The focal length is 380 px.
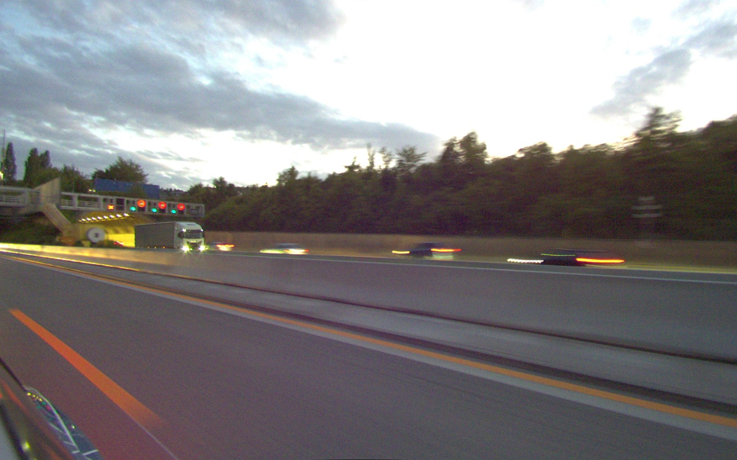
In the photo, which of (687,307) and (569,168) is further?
(569,168)

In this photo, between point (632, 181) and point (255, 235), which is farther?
point (255, 235)

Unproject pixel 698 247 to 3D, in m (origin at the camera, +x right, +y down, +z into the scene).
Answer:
(21.74, 1.19, 24.80)

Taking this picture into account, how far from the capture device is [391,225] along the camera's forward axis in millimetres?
45146

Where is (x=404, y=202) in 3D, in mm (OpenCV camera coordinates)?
(5192, -3154, 47859)

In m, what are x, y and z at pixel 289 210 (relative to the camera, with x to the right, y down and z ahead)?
(-12.37, -3.00, 64.61)

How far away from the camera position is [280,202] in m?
64.9

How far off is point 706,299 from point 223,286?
995cm

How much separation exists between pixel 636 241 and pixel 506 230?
10.8 m

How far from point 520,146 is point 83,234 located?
5222 cm

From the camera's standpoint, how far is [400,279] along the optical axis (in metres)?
6.97

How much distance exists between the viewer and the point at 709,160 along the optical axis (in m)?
29.4

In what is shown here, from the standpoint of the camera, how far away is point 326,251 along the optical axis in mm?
49305

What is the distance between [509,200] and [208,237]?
2164 inches

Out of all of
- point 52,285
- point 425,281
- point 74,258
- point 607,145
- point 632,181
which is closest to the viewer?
point 425,281

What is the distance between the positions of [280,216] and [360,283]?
5729cm

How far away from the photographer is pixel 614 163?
3359cm

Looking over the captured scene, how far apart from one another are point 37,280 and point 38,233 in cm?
4441

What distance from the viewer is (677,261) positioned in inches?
999

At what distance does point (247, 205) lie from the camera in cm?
7479

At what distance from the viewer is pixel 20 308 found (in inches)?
320

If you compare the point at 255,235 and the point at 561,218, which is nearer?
the point at 561,218

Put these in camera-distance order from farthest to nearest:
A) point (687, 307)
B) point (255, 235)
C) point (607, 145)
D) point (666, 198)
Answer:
point (255, 235) > point (607, 145) > point (666, 198) > point (687, 307)
